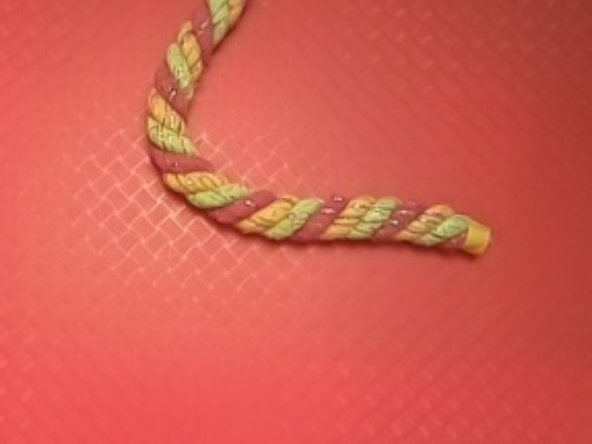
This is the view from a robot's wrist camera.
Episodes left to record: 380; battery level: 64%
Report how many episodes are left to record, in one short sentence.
There are 380 episodes left to record.
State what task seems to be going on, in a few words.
Possibly rope handling; it's unclear
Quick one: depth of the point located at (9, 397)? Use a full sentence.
The picture puts the point located at (9, 397) at a depth of 25.6 cm.
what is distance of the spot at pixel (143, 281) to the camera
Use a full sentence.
The range from the camera to the spot at pixel (143, 281) is 27.8 cm.
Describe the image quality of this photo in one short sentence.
The photo is soft and slightly blurry, with a brighter patch near the middle left.
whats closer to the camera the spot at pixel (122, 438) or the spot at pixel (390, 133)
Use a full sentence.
Measured from the camera, the closer of the spot at pixel (122, 438) and the spot at pixel (390, 133) is the spot at pixel (122, 438).
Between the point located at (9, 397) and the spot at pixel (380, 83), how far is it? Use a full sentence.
The vector from the spot at pixel (380, 83) to the point located at (9, 397) has a length of 20.8 cm.
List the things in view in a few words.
A multicoloured twisted rope, a red textured surface
